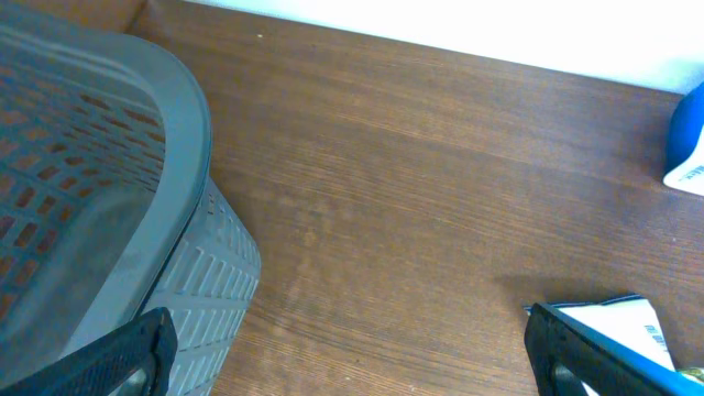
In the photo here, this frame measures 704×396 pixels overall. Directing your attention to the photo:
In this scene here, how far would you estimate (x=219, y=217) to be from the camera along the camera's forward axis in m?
0.244

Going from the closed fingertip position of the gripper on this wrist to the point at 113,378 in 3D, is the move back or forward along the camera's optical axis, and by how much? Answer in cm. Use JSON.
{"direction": "back", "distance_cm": 2.4}

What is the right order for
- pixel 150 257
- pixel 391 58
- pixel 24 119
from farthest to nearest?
pixel 391 58 > pixel 24 119 > pixel 150 257

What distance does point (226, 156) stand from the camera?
474mm

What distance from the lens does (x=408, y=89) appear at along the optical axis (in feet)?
1.623

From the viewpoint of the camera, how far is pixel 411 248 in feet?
1.374

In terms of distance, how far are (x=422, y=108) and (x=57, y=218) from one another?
45.2cm

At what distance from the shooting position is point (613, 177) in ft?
1.428

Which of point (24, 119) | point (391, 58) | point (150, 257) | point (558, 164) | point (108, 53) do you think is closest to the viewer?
point (150, 257)

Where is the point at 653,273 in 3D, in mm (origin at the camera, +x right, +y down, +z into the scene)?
(335, 83, 395)

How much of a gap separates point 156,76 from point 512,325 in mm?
393

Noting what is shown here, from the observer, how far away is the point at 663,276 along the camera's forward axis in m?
0.393

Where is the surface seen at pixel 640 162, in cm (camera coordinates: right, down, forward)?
(35.8, -4.6, 44.0)

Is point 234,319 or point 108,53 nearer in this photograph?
point 108,53

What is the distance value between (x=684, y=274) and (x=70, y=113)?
607 mm

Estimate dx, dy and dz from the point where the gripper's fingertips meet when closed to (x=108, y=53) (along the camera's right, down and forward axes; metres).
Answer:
(-0.115, -0.103, 0.072)

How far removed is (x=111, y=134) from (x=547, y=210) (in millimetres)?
449

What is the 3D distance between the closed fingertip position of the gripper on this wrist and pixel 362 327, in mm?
315

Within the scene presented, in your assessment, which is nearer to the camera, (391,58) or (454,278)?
(454,278)

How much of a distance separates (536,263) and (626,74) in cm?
29.0

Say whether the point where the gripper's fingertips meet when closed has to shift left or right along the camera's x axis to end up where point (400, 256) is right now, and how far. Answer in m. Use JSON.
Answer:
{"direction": "right", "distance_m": 0.056}

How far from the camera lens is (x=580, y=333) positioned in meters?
0.075

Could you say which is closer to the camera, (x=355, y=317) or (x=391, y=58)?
(x=355, y=317)

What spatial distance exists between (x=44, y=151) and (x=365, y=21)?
0.421 m

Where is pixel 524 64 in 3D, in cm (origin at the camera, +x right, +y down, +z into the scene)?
(24.0, -19.0, 49.9)

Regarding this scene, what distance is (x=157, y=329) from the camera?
0.086 meters

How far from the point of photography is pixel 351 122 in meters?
0.481
